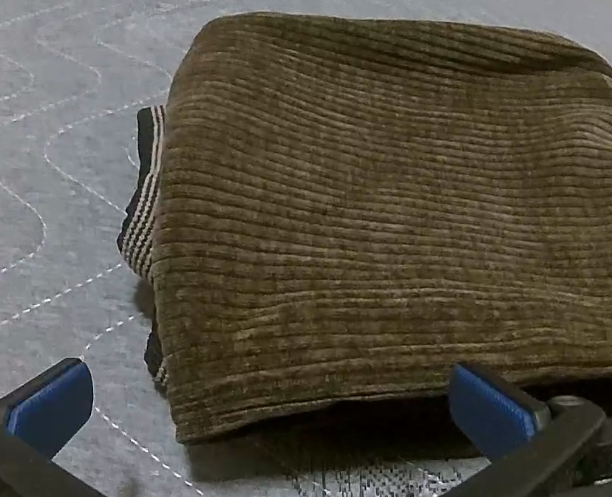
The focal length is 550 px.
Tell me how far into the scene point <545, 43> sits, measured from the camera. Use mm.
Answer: 311
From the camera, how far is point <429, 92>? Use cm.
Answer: 30.1
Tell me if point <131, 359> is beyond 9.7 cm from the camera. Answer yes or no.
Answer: Yes.
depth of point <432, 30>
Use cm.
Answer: 30.5
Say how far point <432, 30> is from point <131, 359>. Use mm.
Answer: 248
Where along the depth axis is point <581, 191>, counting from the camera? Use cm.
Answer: 26.2
